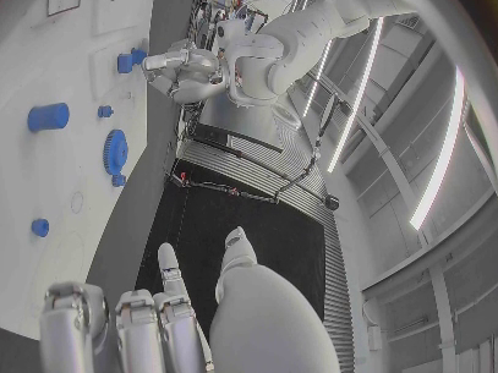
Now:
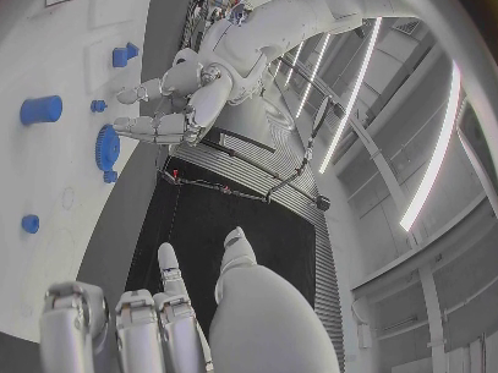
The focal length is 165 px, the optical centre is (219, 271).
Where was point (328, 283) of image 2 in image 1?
[338, 283]
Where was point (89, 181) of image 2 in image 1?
[98, 185]
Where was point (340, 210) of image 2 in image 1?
[350, 210]
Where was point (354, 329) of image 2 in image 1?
[364, 331]
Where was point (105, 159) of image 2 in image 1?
[113, 164]
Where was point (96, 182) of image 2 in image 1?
[104, 186]
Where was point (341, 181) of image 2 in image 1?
[350, 180]
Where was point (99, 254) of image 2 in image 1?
[109, 257]
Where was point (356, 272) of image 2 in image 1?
[366, 272]
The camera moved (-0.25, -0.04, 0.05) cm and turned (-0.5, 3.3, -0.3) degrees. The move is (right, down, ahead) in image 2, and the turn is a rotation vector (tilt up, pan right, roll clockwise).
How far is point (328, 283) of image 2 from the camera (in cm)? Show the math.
In image 1: (338, 283)
Lens distortion: too large to triangulate
Estimated depth ~ 117.9 cm
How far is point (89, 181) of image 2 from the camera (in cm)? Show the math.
In image 1: (98, 185)
Lens distortion: too large to triangulate
Estimated depth ~ 18.9 cm
